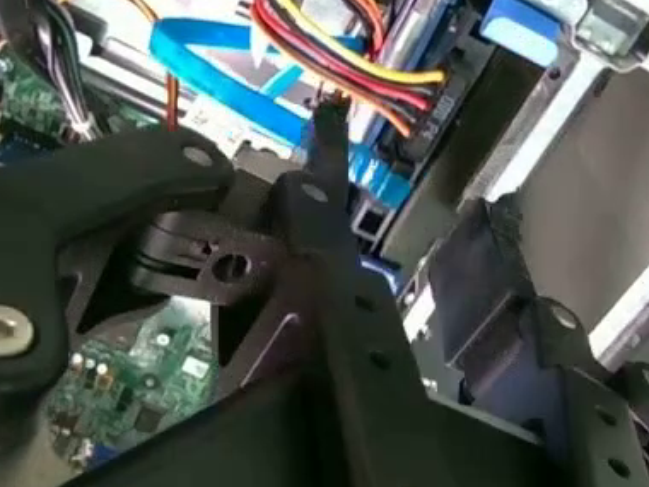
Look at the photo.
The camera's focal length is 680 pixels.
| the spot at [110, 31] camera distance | 31.0 centimetres |
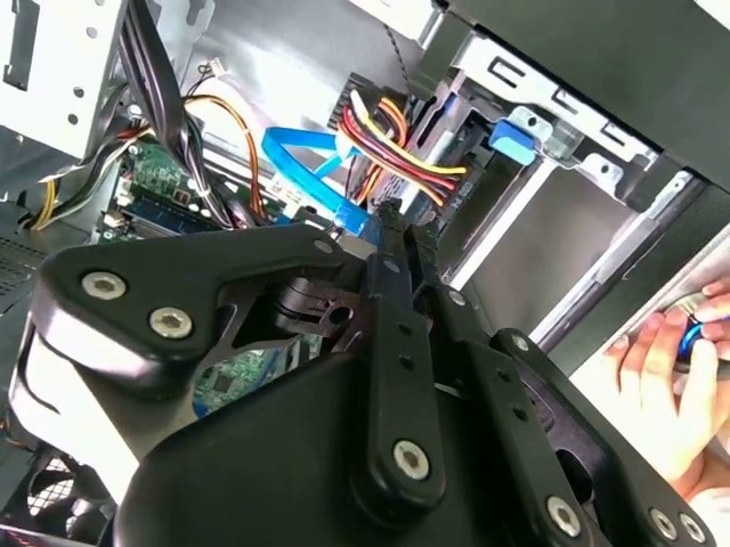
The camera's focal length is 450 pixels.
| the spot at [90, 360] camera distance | 6.5 centimetres |
